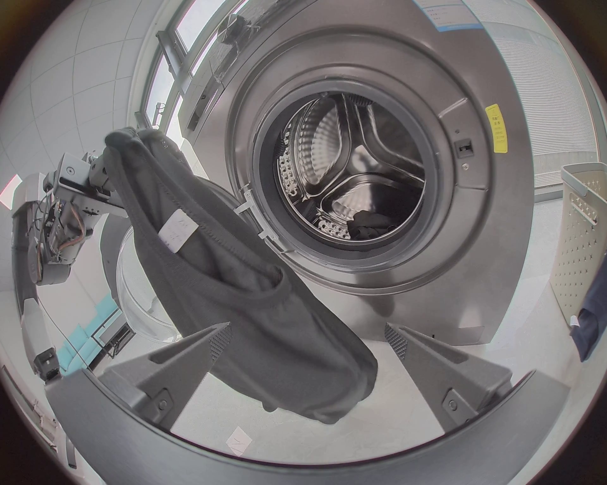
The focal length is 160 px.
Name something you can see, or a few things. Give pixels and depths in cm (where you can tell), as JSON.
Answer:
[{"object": "drum", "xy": [354, 158], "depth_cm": 44.8}, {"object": "garment", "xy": [241, 278]}]

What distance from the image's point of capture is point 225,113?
245 millimetres

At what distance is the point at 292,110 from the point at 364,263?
29.3 cm

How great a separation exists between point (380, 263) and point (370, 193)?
303mm

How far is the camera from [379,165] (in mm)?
423

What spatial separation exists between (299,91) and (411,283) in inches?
14.08

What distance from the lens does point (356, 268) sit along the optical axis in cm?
31.3

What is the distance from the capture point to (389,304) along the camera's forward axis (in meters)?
0.315

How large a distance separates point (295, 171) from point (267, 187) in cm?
29.0

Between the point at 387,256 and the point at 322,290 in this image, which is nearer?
the point at 387,256

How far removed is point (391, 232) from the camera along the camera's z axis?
0.308 metres

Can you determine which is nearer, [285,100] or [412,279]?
[285,100]

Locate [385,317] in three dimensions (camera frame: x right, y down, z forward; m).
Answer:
(0.195, 0.179, 0.345)

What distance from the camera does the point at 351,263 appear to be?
12.50 inches

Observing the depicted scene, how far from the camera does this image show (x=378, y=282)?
30.8 centimetres

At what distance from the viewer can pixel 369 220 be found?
14.64 inches

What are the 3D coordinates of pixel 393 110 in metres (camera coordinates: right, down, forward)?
(0.104, -0.153, 0.144)

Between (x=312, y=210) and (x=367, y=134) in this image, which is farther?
(x=312, y=210)
